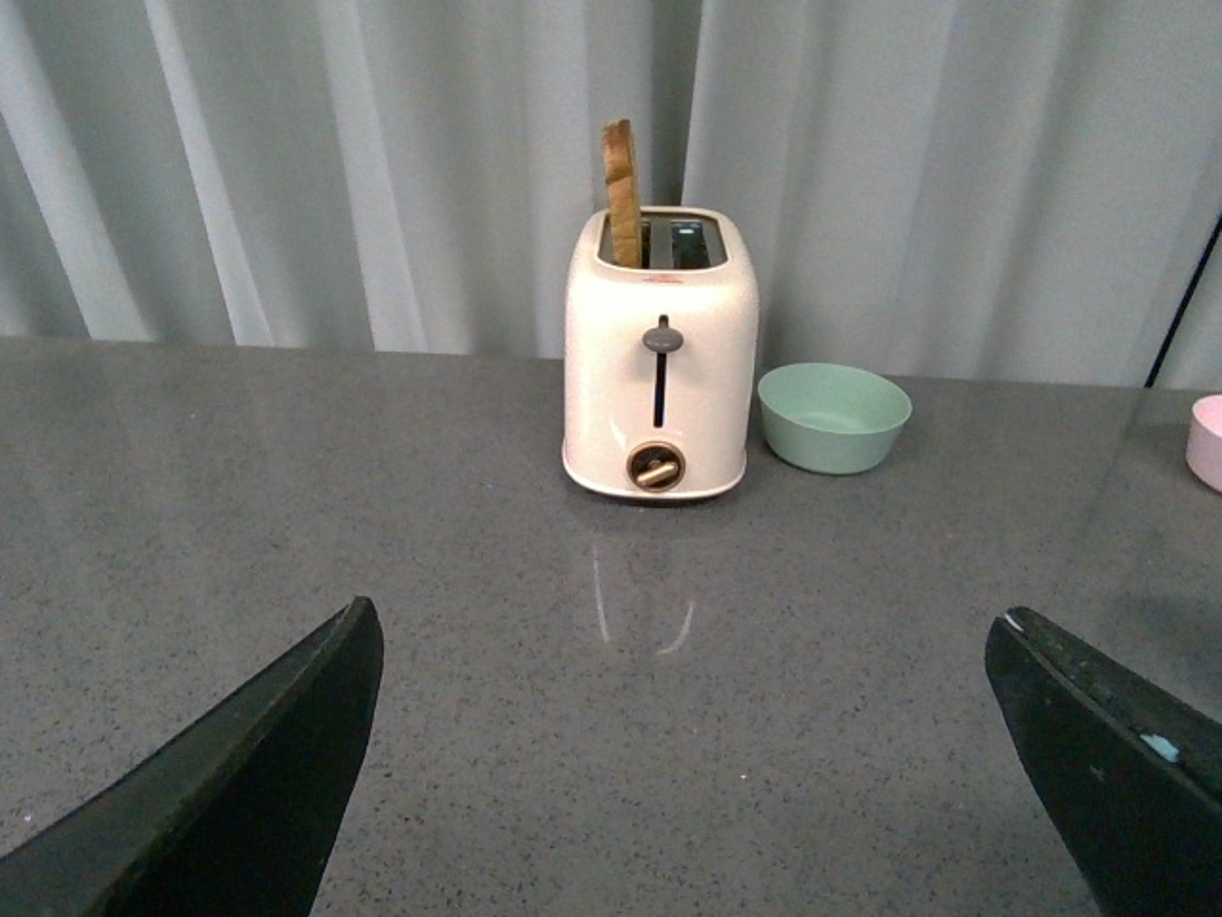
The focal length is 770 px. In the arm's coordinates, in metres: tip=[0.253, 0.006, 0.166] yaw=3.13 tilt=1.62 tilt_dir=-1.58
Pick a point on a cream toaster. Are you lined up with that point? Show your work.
Cream toaster: at (659, 335)
Spot straight below the gripper: below the picture
Gap right in the picture ≈ 0.024 m
Gap up in the picture ≈ 0.369 m
Picture right, in the arm's axes = (cos(yaw), sin(yaw)) = (cos(3.13), sin(3.13)) = (-1.000, 0.012)
Picture up, in the arm's axes = (-sin(yaw), cos(yaw)) = (-0.012, -1.000)
Move = gap right × picture right + gap up × picture up = 0.024 × (-1.000, 0.012) + 0.369 × (-0.012, -1.000) = (-0.028, -0.369) m
Goal = tip + move = (0.253, 0.006) + (-0.028, -0.369) = (0.225, -0.363) m
Distance to move = √((-0.028)² + (-0.369)²) = 0.370 m
Lined up (within 0.02 m)? 0.370 ≥ 0.02, so no
